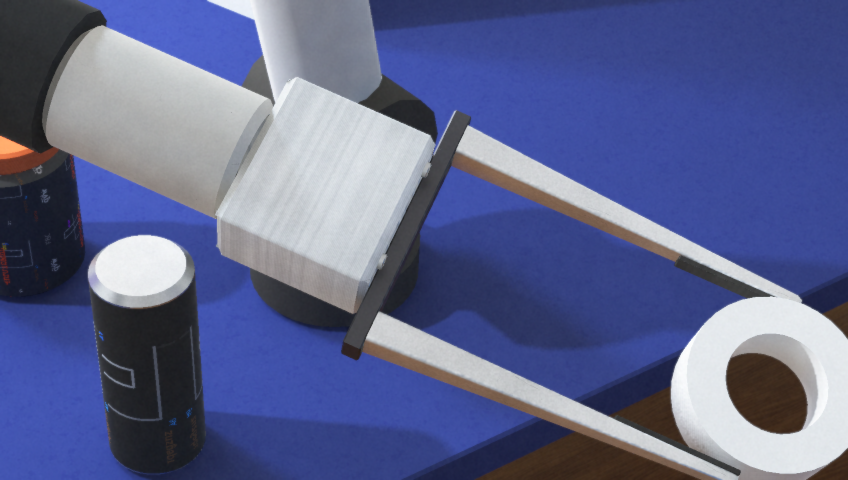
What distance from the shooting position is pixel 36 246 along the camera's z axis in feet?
3.095

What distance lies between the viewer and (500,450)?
915mm

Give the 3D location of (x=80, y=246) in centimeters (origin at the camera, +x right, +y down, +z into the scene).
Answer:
(-21.0, 0.4, 98.1)

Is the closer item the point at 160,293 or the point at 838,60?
the point at 160,293

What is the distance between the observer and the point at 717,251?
103.3 centimetres

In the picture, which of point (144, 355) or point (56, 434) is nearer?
point (144, 355)

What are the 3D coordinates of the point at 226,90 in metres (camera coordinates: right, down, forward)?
(-0.061, -0.046, 0.495)

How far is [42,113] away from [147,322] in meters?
0.308

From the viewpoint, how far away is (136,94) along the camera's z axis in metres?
0.487

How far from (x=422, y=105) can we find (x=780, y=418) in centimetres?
108.3

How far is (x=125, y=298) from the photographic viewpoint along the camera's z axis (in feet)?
2.577

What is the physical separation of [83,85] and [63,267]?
49.8 cm

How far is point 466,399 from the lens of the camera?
92.6 cm

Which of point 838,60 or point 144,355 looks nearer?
point 144,355

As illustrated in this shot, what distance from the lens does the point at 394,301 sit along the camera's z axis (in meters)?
0.968

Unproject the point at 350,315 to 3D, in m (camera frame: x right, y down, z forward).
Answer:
(-0.044, 0.045, 0.955)

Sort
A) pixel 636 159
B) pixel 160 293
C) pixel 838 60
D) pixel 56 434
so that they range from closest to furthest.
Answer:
pixel 160 293, pixel 56 434, pixel 636 159, pixel 838 60

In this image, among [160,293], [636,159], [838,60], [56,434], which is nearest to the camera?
[160,293]

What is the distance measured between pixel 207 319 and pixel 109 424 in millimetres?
123

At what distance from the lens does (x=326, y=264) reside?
47.9 cm

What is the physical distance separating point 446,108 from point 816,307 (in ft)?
0.962

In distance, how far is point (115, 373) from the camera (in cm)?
82.2

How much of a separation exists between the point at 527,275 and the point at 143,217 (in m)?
0.250
